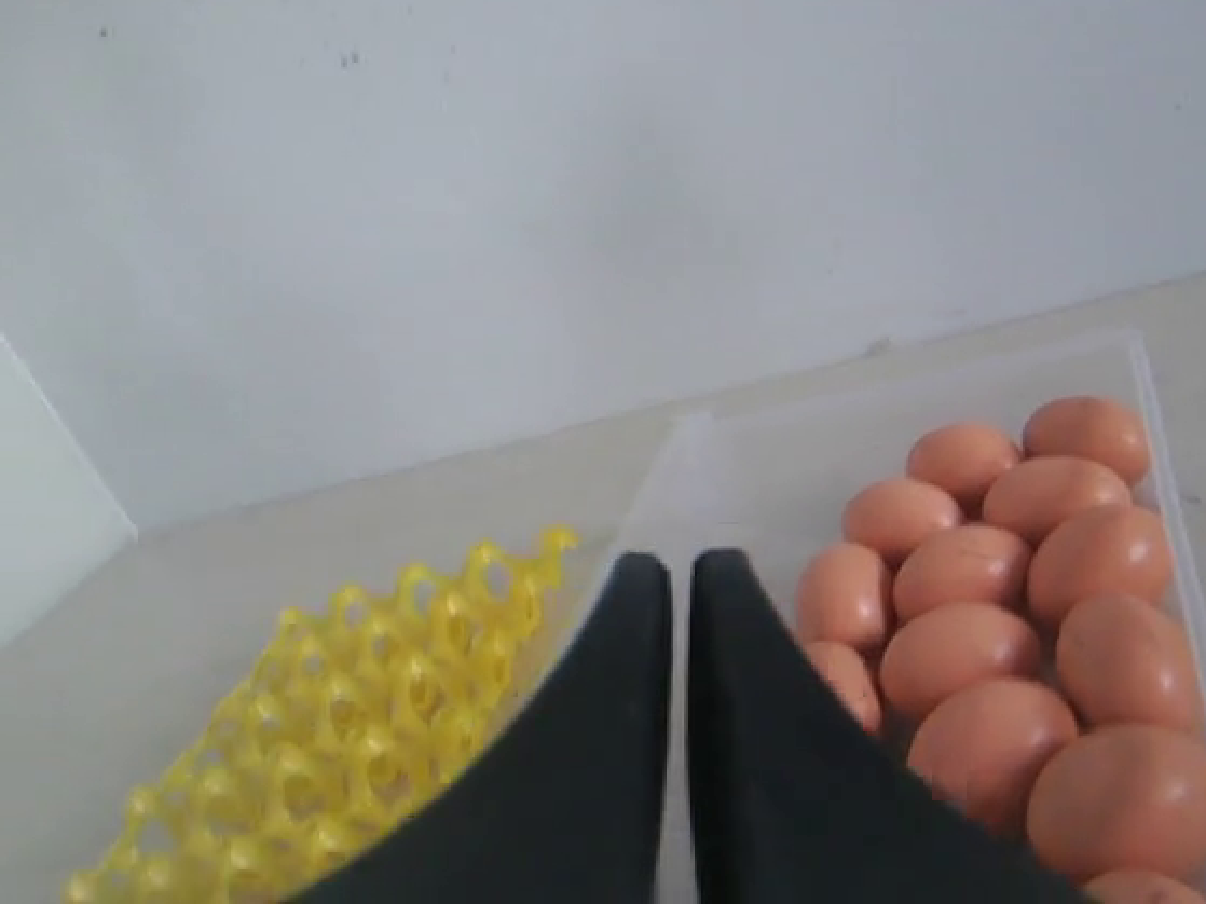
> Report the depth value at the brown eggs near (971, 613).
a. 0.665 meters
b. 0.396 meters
b. 0.396 meters
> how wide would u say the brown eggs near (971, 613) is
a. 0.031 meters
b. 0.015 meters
a. 0.031 meters
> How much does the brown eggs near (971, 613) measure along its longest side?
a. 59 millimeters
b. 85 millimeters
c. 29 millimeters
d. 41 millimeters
a. 59 millimeters
